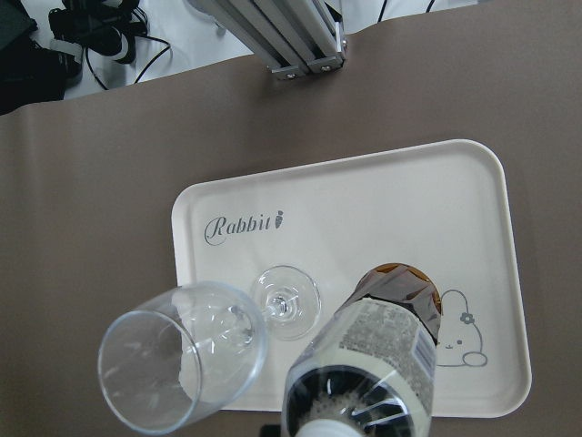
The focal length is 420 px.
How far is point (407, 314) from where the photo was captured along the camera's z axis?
0.610 ft

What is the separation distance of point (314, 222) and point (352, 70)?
0.14 meters

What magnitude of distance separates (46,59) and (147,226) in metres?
0.32

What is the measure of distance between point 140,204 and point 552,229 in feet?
1.27

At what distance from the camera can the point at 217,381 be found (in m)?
0.22

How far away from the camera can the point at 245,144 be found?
1.354 feet

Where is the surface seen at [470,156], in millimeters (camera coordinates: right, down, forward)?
(146, -50, 343)

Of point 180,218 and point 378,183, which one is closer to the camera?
point 378,183

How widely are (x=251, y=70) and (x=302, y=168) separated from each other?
0.366 feet

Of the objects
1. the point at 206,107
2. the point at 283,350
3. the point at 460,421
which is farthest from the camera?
the point at 206,107

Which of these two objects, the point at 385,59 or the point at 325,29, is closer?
the point at 325,29

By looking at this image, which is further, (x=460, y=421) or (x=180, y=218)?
(x=180, y=218)

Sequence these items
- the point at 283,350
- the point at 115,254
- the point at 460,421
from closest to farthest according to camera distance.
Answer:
the point at 460,421, the point at 283,350, the point at 115,254

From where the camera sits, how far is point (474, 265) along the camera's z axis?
13.48 inches

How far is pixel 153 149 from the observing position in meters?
0.45

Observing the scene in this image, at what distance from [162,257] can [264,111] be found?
0.19 metres

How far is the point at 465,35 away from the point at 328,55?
0.370ft

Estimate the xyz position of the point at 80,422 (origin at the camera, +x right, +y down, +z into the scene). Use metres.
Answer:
(-0.243, 0.236, 0.481)

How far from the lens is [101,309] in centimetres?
47.1

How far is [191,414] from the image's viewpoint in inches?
8.11

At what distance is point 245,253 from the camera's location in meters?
0.41

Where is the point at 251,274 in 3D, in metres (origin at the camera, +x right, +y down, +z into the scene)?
(-0.040, 0.056, 0.409)

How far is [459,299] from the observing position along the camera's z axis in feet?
1.13
